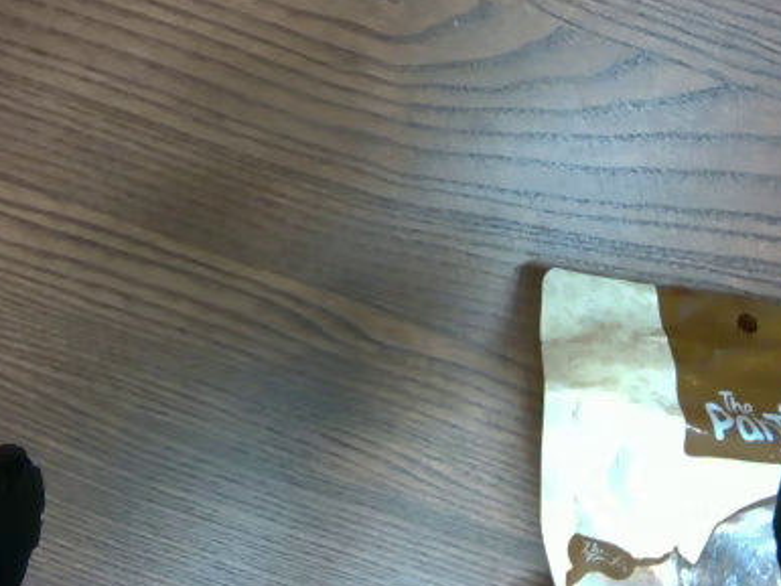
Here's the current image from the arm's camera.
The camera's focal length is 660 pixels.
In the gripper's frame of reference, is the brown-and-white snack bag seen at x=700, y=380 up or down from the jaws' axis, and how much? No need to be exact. Move the gripper 3 inches down.
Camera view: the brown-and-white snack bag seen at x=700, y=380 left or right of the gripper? From what I can see, right.
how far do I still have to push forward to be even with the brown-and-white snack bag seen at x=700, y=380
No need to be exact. That'd be 5 inches.
